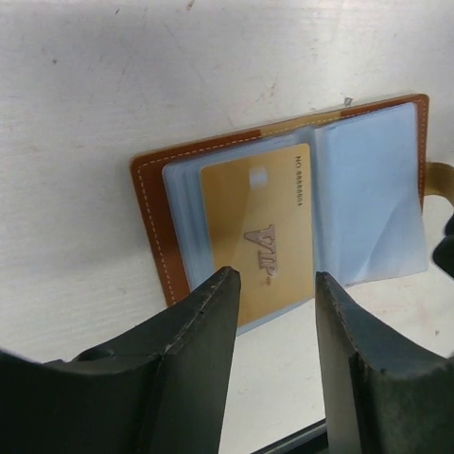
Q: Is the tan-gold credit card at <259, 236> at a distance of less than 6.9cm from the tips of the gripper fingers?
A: yes
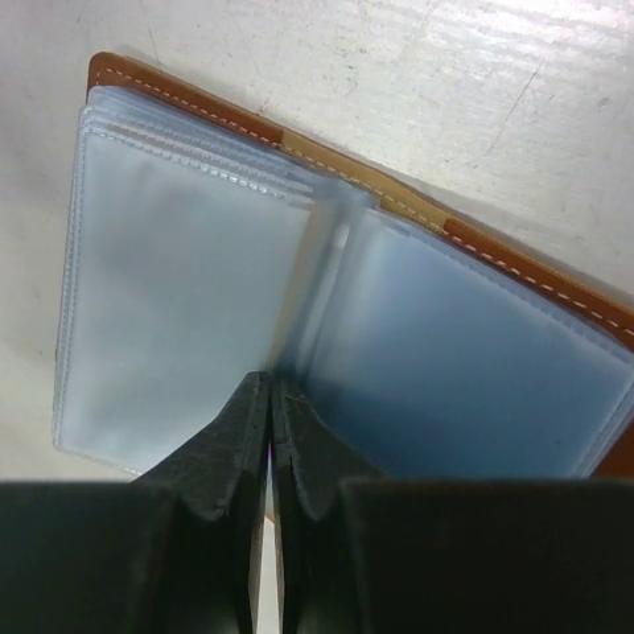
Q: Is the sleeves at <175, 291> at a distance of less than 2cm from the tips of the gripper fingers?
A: no
